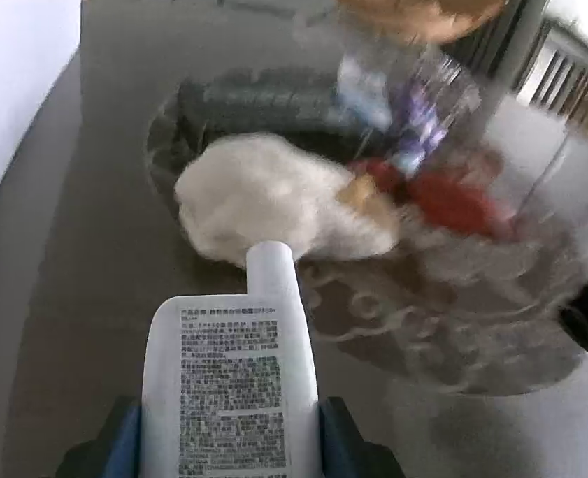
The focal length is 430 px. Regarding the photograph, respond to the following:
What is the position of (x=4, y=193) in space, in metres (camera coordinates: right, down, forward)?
(-0.154, -0.030, 0.194)

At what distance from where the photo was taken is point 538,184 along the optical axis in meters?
0.38

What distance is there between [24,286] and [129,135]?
12.7 centimetres

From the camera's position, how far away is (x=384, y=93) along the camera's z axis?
0.34 m

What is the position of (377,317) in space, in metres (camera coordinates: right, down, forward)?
(0.039, 0.035, 0.191)

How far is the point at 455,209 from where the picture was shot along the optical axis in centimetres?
25.3

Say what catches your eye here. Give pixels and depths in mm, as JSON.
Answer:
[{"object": "white flat bottle", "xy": [230, 429], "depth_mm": 104}, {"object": "cream knitted hat", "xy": [272, 205], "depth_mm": 178}]

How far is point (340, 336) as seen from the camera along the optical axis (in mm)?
177

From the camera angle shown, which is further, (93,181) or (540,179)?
(540,179)

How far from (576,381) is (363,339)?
0.483ft

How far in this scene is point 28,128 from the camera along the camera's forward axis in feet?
0.78

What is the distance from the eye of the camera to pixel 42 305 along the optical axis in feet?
0.51

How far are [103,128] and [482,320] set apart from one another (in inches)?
9.87

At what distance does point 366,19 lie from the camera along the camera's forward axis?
1788 mm

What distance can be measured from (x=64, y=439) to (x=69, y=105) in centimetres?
23.2

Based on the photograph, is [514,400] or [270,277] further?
[514,400]

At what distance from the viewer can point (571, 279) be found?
277 mm

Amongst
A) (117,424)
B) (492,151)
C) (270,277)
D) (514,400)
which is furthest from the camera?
(492,151)
